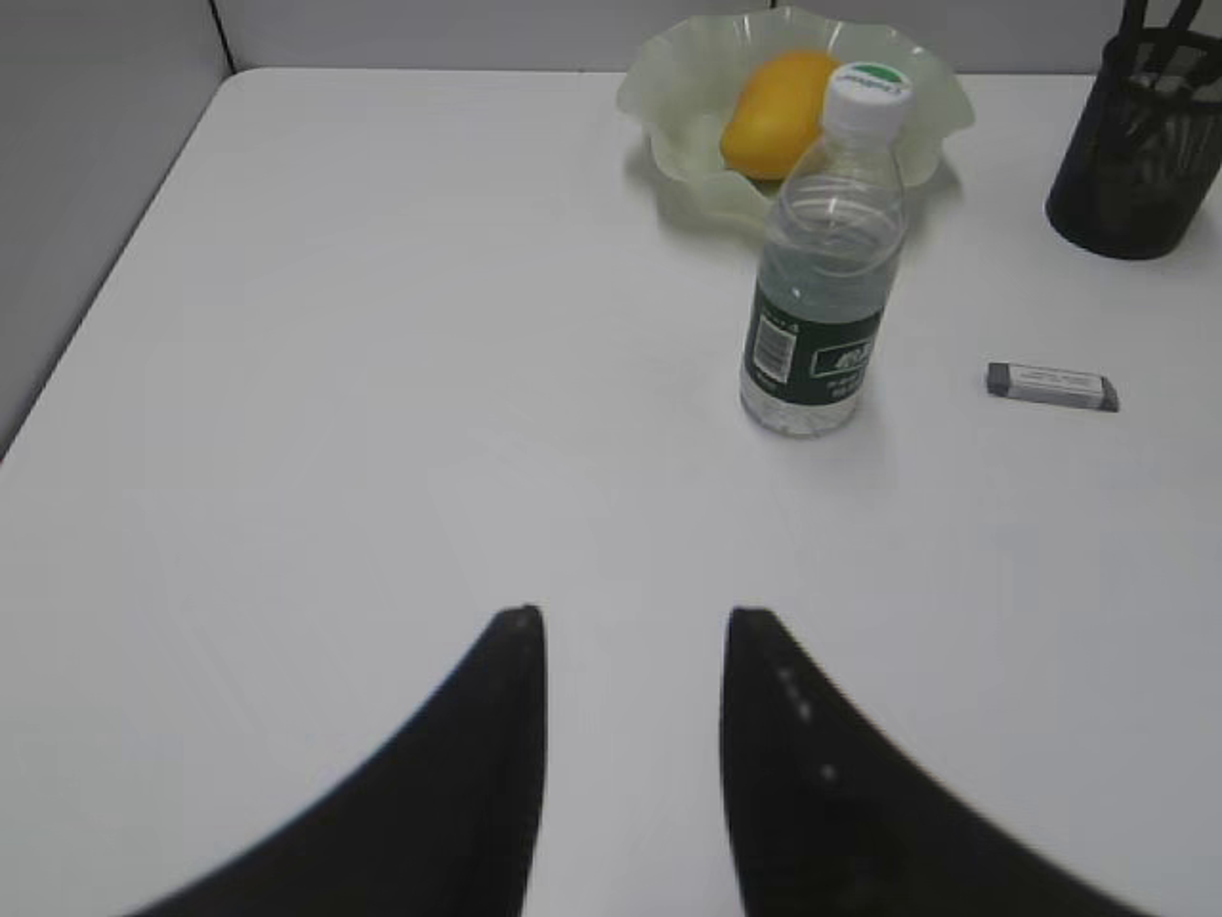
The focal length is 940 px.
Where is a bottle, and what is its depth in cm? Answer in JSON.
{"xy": [829, 258], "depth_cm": 38.2}
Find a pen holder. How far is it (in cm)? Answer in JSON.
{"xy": [1142, 157], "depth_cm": 50.5}
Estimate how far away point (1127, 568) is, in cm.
40.8
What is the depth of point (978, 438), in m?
0.457
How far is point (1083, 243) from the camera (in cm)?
55.2
